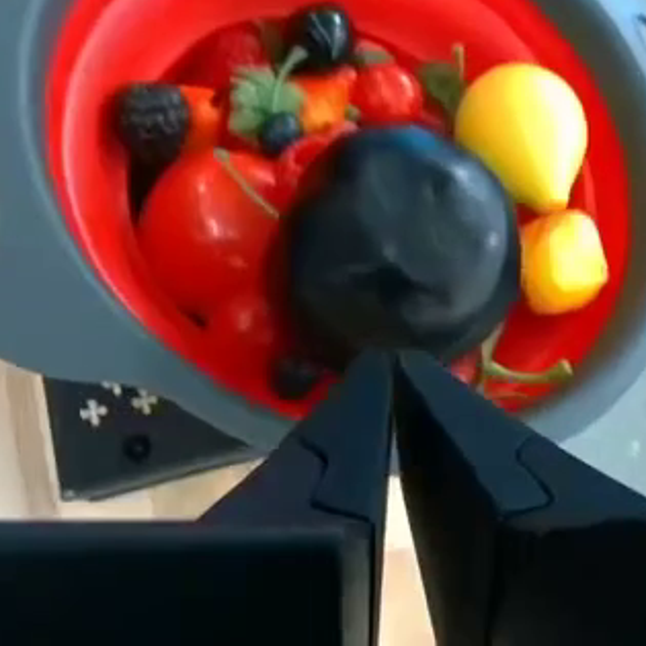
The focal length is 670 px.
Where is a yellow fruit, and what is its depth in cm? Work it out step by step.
Pixel: (519, 119)
Endpoints: (477, 78), (575, 177)
Size in pixels = √((575 - 477)² + (177 - 78)²) = 139 px
Actual size ≈ 4.7 cm
Depth = focal length × actual size / size in pixels = 670 × 4.7 / 139 = 22.7 cm
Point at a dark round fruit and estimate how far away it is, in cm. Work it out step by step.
Pixel: (318, 27)
Endpoints: (306, 7), (334, 66)
Size in pixels = √((334 - 306)² + (66 - 7)²) = 65 px
Actual size ≈ 2.2 cm
Depth = focal length × actual size / size in pixels = 670 × 2.2 / 65 = 22.7 cm
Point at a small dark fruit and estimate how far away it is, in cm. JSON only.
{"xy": [296, 376], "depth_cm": 17.4}
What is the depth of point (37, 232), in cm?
14.3
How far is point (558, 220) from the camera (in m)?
0.204
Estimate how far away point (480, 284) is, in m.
0.159
